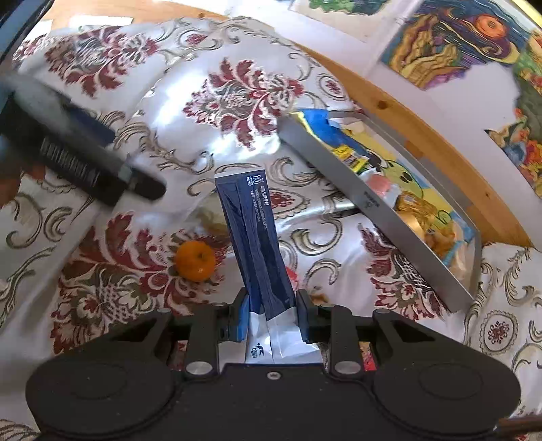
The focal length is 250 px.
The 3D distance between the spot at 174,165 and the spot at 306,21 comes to 58 centimeters.
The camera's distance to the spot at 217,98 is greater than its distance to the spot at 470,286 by 7 centimeters.
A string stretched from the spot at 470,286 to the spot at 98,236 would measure 43 centimeters.
